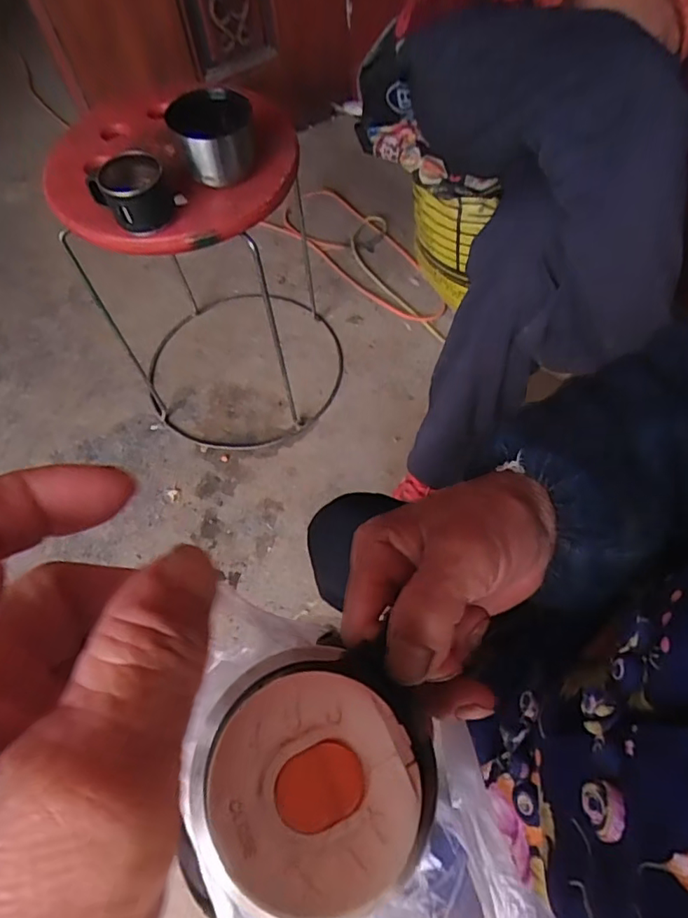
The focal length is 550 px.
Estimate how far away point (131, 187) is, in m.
0.565
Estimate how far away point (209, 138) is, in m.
0.598
